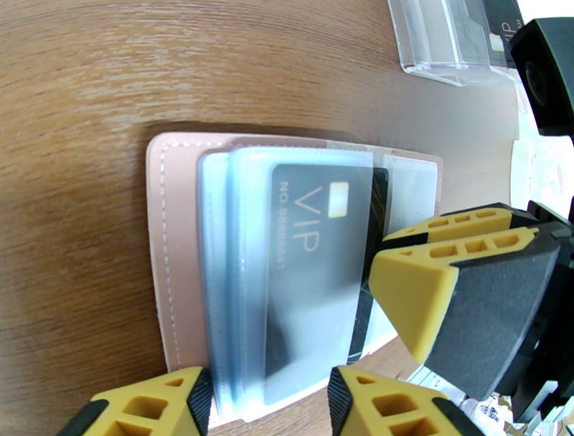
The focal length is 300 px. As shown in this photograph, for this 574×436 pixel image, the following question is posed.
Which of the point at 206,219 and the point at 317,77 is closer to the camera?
the point at 206,219

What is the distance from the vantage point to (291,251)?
84 millimetres

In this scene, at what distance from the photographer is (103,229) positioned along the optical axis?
0.07m

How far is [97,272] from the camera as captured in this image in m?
0.07

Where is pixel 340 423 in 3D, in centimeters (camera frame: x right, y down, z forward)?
(2.0, 5.8, 7.2)

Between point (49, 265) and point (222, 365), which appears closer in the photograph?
point (49, 265)

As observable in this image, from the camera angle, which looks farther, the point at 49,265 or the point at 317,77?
the point at 317,77

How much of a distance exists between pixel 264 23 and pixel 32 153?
7.5 cm

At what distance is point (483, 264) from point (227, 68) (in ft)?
0.29

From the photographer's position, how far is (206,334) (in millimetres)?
82

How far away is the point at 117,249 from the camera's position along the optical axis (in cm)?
6.8

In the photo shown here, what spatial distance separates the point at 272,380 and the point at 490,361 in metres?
0.07

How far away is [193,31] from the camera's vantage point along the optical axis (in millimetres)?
67

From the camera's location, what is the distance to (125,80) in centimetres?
6.0

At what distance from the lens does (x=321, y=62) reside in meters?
0.09

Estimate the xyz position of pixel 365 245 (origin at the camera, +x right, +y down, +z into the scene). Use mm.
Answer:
(33, 7, 104)

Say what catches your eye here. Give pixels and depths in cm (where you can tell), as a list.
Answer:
- clear box (445,51)
- black card (316,265): 9.1 cm
- wallet (172,236): 7.2 cm

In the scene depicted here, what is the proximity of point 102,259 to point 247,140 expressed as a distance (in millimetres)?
49
